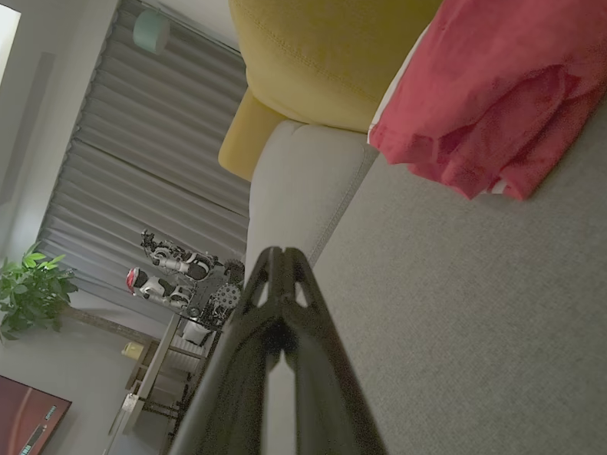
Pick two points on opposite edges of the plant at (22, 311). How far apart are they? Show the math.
Actual size: about 71.2 cm
Edge pixels: (10, 340), (46, 260)
Size in the image = sqrt((46 - 10)^2 + (340 - 260)^2) = 88 px
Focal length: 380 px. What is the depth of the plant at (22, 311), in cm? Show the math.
Depth = focal length * actual size / size in the image = 380 * 71.2 / 88 = 307.5 cm
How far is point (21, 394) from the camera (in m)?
2.656
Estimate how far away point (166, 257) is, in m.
3.140
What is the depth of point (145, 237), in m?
3.191
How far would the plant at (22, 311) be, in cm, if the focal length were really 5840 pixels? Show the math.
Depth = focal length * actual size / size in the image = 5840 * 71.2 / 88 = 4725.1 cm
